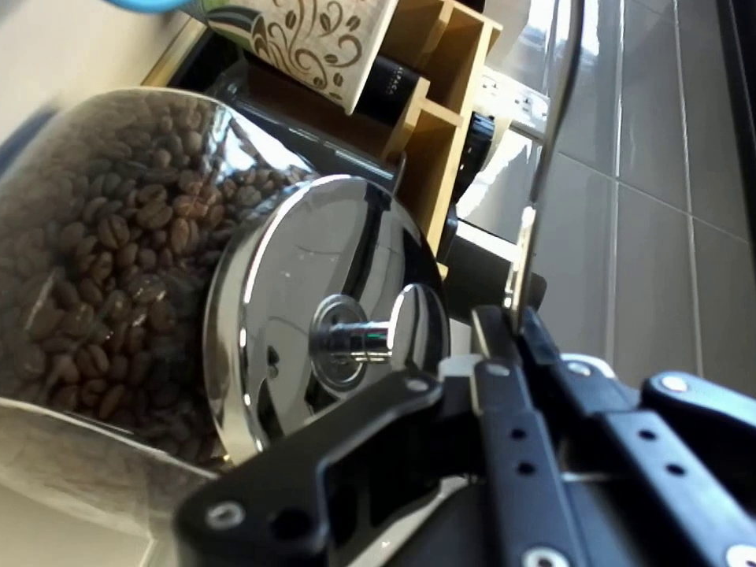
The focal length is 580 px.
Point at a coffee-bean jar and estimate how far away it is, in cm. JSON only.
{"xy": [47, 368], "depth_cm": 16.6}
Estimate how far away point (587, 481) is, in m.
0.10
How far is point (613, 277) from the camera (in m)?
0.58
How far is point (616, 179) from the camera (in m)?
0.66
